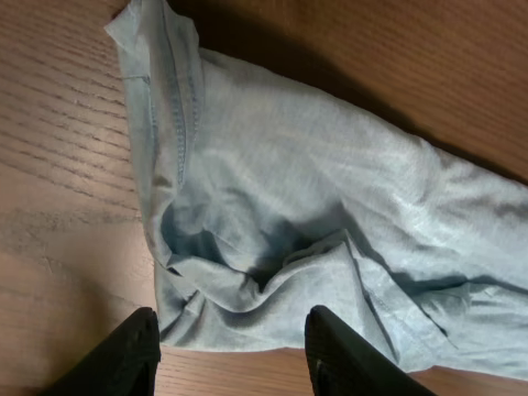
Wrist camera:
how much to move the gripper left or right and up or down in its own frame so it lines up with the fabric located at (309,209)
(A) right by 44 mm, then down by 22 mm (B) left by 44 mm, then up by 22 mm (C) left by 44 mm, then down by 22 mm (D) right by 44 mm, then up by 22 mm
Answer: A
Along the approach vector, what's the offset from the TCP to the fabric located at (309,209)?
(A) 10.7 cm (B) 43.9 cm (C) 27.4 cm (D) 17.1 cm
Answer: A
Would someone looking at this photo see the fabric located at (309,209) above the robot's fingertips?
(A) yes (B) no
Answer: A
